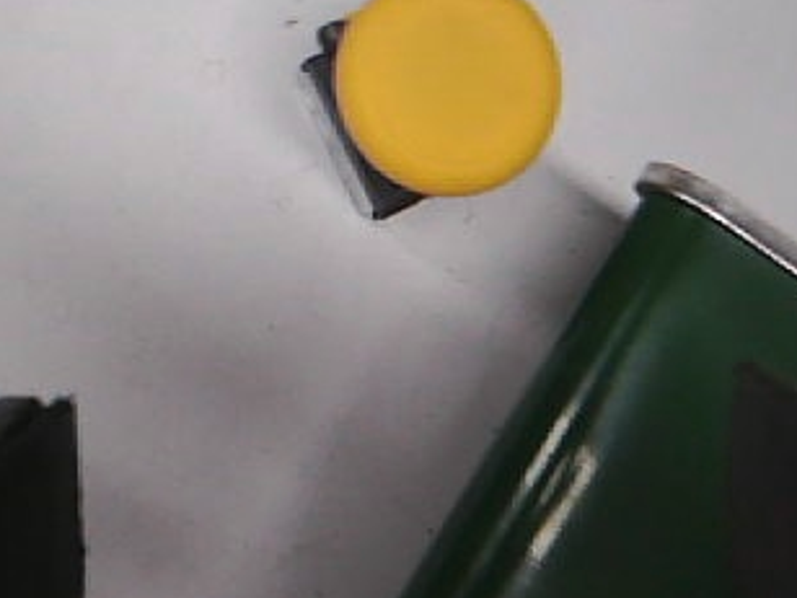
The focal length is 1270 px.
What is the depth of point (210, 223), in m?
0.277
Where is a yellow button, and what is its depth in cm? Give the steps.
Location: (448, 71)
Edge pixels: (369, 3), (529, 163)
Apparent size = √((529 - 369)² + (163 - 3)²) = 226 px
Real size ≈ 3.8 cm
Depth = focal length · real size / apparent size = 1270 · 3.8 / 226 = 21.4 cm
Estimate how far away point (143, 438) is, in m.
0.271
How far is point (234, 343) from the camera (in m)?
0.275
